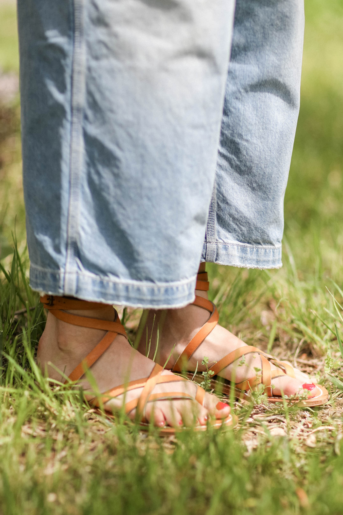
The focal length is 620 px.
how far apart the jeans cuff located at (114, 289) and the ankle strap located at (68, 303)
No need to be exact. Don't use digits. nine centimetres
What distance is the surface at (53, 324) from the camera at? No need to be exact. Don't use digits. seventy-nine centimetres
What distance separates the ankle strap located at (68, 303) from the camera? No need to be exact. Don't use digits. seventy-seven centimetres
Estimate the distance from the camera to the surface at (130, 135). No need to be exact. Don't use digits. sixty-eight centimetres
i need the depth for the jeans cuff located at (114, 289)
No need to be exact. Don't use digits. seventy-one centimetres
